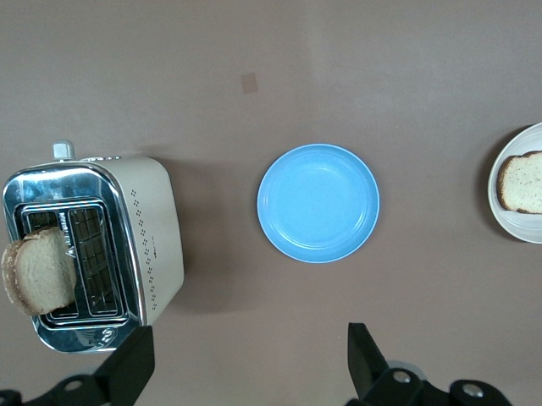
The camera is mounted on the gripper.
Prompt: Should someone behind the camera, looking the same way, grab the toaster with their right or left hand to avoid reaching across their body?
Response: left

Prompt: If you covered the half of the photo that doesn't show the toaster, which half would stay visible, left or right?
Response: left

